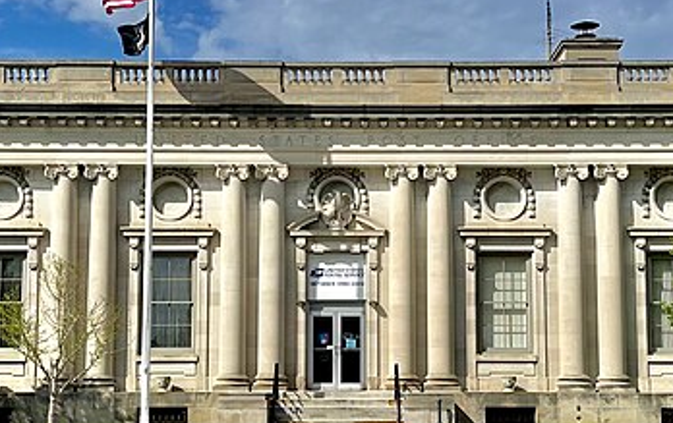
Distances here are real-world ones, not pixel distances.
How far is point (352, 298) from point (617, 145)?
31.0 ft

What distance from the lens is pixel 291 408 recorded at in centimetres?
3507

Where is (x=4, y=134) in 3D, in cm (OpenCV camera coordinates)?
(-1024, -239, 3738)

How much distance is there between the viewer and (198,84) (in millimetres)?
37884

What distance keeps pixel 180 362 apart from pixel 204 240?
12.4ft

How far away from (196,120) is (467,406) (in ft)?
39.2

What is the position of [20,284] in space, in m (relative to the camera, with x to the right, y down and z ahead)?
(-9.76, 2.27, 37.45)

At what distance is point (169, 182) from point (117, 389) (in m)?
6.53

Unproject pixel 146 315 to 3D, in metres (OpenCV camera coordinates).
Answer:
(-5.09, 2.79, 32.40)

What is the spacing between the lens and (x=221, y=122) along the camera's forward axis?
123ft

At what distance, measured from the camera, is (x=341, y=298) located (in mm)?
37439

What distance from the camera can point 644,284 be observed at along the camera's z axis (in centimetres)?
3735

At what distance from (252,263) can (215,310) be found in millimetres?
1813

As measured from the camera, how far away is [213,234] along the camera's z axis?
37.4m

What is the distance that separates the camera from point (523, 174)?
3771 centimetres

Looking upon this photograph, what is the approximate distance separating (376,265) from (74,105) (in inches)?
413

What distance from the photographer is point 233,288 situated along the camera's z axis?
36.7 metres

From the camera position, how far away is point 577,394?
35.9 metres
